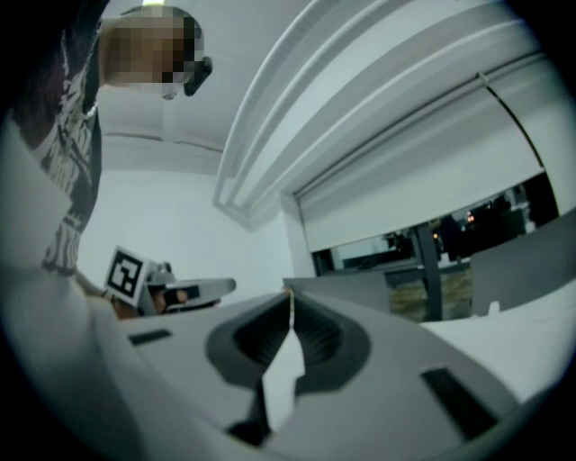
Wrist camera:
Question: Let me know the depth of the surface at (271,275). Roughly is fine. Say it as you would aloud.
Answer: one hundred forty-six centimetres

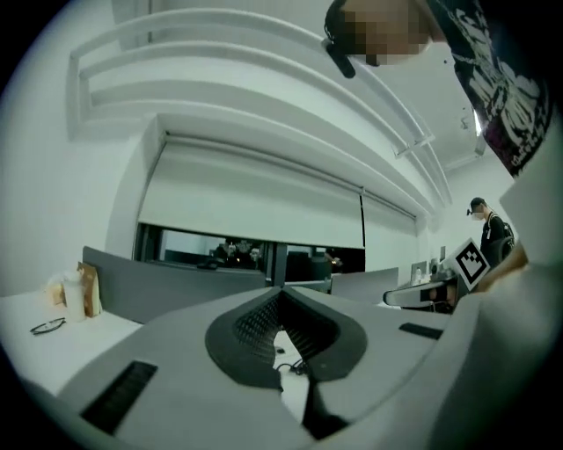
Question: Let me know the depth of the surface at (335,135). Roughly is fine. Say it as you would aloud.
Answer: eighty-eight centimetres

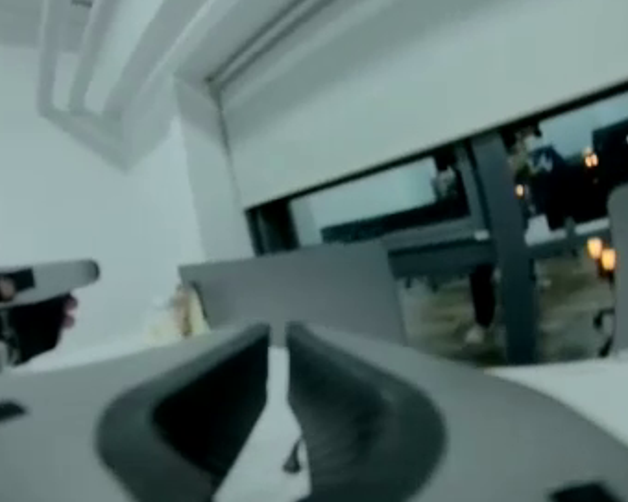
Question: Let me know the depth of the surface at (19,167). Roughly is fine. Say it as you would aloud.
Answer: ninety-five centimetres

